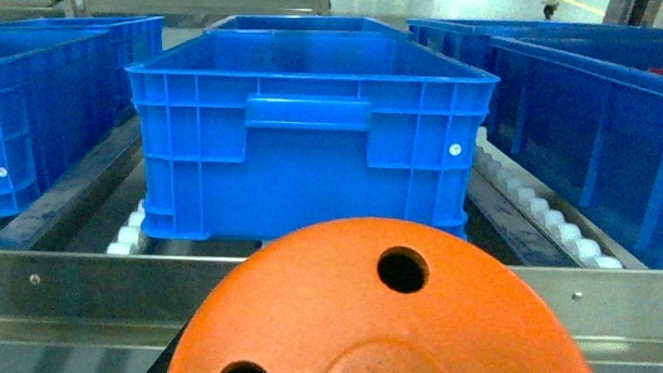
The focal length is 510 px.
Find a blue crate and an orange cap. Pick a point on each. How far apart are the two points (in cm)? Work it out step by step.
Blue crate: pixel (279, 132), depth ~ 43.6 cm
Orange cap: pixel (371, 352), depth ~ 7.2 cm
Gap in the image plane ~ 7.7 cm
Depth gap = 43.6 - 7.2 = 36.4 cm
Total distance = sqrt(gap in the image plane**2 + depth gap**2) = sqrt(7.7**2 + 36.4**2) = 37.2 cm
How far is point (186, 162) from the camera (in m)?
0.45
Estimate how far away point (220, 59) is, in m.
0.82
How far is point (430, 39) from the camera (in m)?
1.05
